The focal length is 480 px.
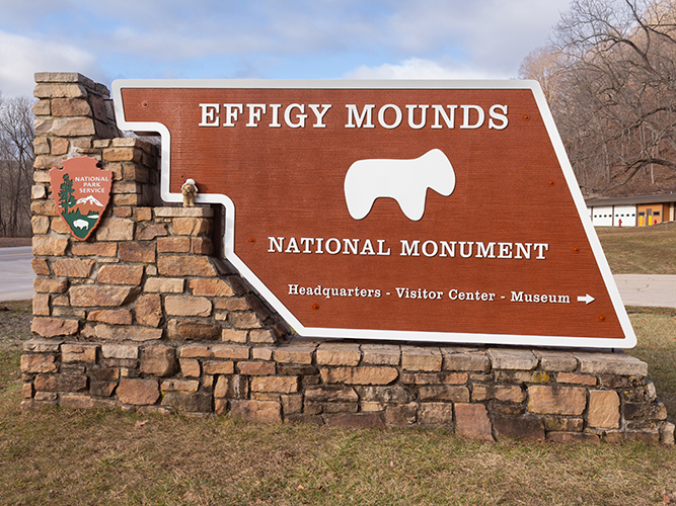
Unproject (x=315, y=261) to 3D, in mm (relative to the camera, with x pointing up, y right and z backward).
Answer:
(-72, -185, -3965)

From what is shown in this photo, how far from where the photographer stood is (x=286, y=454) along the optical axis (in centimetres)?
335

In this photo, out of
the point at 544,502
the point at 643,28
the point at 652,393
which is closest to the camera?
the point at 544,502

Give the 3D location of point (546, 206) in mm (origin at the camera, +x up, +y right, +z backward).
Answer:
(363, 1645, -3731)

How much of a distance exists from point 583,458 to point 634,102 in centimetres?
2054

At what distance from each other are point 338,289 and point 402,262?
0.58 m

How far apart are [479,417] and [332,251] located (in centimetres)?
173

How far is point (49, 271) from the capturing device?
4.12 meters

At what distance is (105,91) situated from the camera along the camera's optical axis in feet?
14.2

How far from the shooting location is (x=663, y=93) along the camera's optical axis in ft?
62.0

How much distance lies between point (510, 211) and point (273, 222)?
1.93 meters

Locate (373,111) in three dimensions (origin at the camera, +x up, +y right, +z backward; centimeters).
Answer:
(115, 29, -388)

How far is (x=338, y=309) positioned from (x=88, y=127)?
8.53ft

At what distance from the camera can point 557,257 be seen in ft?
12.2

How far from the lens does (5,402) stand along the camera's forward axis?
4.24m

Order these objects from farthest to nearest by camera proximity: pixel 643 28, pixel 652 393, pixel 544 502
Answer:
1. pixel 643 28
2. pixel 652 393
3. pixel 544 502

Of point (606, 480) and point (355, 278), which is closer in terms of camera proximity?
point (606, 480)

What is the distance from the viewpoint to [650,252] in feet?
61.9

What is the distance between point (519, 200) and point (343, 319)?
5.59 ft

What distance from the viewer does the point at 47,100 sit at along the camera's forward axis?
409cm

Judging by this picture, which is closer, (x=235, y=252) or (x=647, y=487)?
(x=647, y=487)

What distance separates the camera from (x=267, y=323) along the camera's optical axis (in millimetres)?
4000

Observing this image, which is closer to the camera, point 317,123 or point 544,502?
point 544,502
